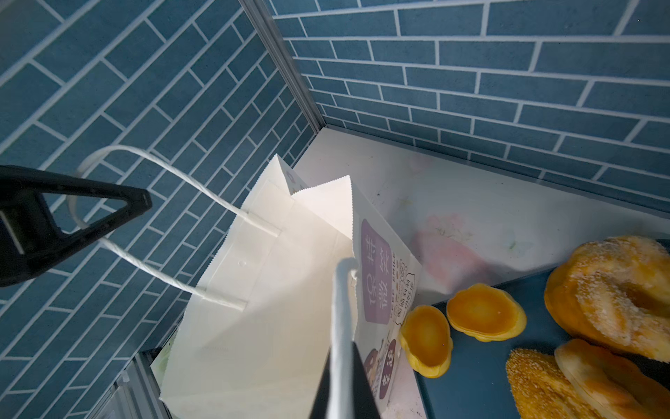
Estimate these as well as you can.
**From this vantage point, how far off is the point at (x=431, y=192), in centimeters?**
48.1

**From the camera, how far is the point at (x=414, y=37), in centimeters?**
36.4

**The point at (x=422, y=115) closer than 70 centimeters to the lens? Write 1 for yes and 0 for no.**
1

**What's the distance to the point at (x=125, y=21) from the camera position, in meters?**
0.378

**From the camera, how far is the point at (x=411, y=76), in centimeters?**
42.2

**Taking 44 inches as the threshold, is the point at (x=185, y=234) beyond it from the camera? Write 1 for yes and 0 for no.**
0

